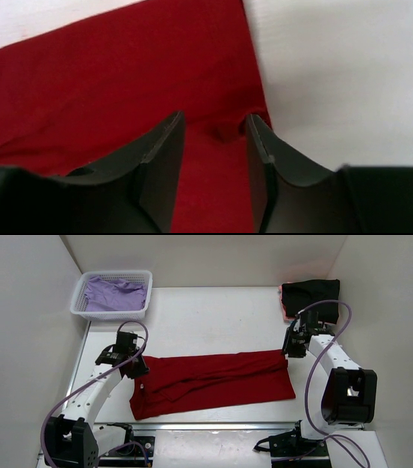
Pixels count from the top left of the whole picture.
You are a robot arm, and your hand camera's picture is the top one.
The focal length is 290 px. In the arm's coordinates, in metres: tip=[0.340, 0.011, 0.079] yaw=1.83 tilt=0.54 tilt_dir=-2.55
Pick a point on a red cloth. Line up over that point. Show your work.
Red cloth: at (122, 70)
Where the gripper would land: (231, 87)
Gap right in the picture: about -0.074 m
Gap up in the picture: about 0.009 m
Picture right, in the arm's axes = (cos(yaw), sin(yaw)) = (cos(1.83), sin(1.83)) = (-0.256, 0.967)
Picture up, in the arm's axes = (-sin(yaw), cos(yaw)) = (-0.967, -0.256)
Move = gap right * picture right + gap up * picture up = -0.074 * (-0.256, 0.967) + 0.009 * (-0.967, -0.256) = (0.010, -0.074) m
Target = tip + move = (0.340, 0.011) + (0.010, -0.074) = (0.350, -0.063) m
Distance to move = sqrt(0.010^2 + (-0.074)^2) = 0.075 m
Already lined up (within 0.02 m)? 0.075 >= 0.02, so no
